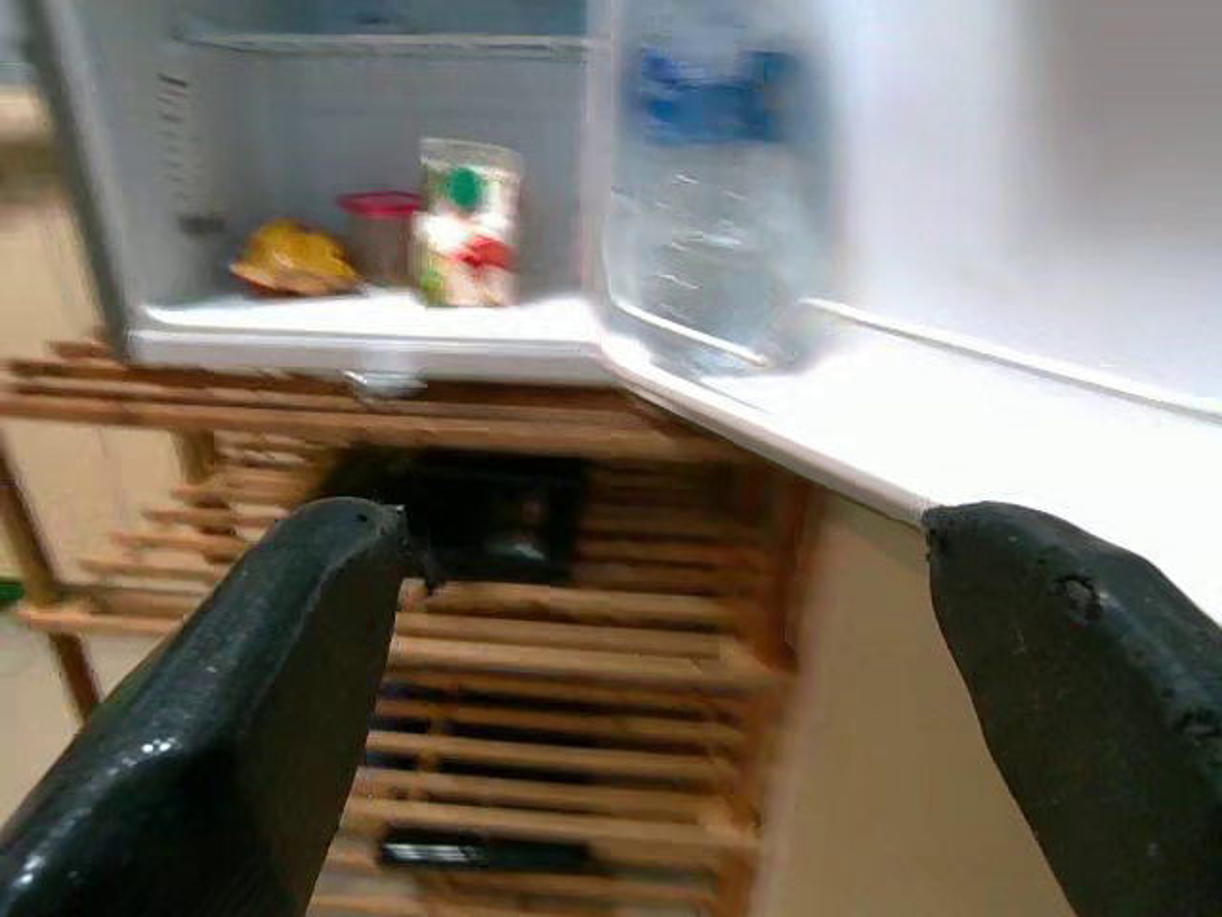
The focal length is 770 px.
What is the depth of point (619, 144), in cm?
33.8
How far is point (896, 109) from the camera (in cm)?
28.5
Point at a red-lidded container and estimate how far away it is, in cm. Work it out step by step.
Location: (379, 218)
Endpoints: (378, 191), (378, 283)
Size in the image = 283 − 191 = 92 px
True size ≈ 7.5 cm
Distance from the camera = focal length × true size / size in the image = 770 × 7.5 / 92 = 62.8 cm
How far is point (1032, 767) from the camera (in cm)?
8.0
